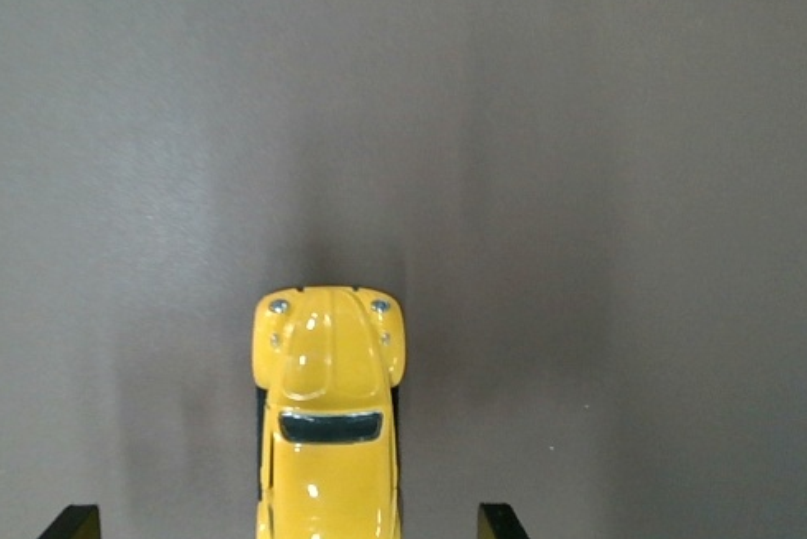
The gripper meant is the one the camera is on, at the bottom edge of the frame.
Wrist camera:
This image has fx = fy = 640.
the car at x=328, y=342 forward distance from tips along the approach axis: 28 mm.
